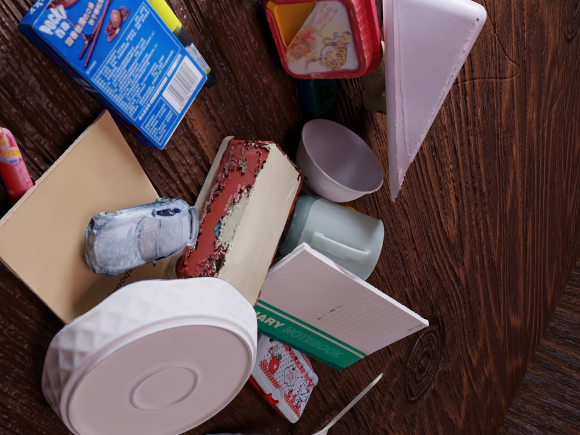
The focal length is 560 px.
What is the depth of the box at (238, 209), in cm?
58.3
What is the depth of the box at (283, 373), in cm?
77.5
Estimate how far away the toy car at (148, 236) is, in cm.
50.2
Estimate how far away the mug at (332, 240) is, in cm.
65.2
